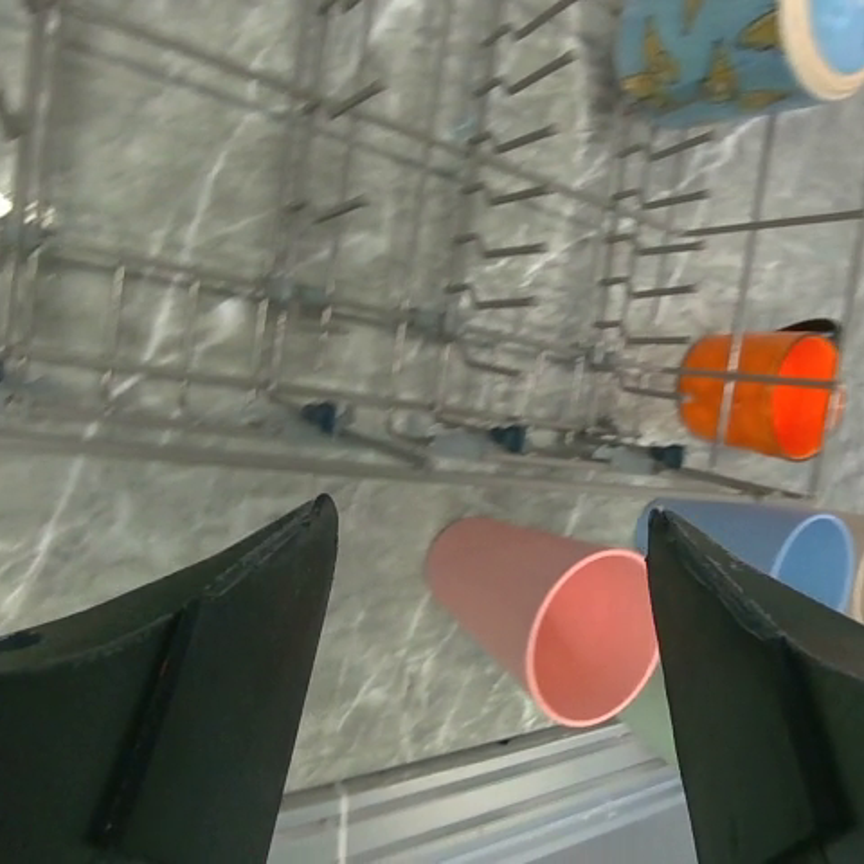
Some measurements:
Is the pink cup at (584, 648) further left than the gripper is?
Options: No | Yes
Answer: No
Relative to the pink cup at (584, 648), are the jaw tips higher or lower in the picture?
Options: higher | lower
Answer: higher
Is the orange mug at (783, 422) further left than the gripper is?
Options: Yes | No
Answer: No
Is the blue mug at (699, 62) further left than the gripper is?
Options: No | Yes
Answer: No
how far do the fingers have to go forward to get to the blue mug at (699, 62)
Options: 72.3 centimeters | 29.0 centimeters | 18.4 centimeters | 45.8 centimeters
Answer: 29.0 centimeters
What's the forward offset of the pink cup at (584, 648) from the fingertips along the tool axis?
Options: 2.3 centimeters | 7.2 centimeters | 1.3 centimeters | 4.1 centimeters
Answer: 7.2 centimeters
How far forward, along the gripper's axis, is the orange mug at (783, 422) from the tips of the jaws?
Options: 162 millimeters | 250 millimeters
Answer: 250 millimeters
